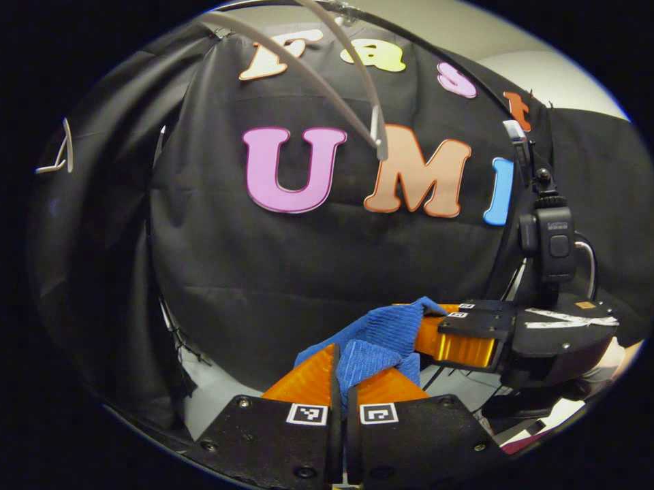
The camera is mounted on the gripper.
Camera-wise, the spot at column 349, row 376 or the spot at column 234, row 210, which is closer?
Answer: the spot at column 349, row 376
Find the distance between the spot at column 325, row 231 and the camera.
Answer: 23.4 in
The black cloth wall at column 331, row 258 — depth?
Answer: 24.2 in
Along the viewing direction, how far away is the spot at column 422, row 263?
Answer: 25.3 in
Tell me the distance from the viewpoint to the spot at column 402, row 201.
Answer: 22.6 in
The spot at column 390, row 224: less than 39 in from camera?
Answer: yes
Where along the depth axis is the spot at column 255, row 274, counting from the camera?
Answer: 24.0 in
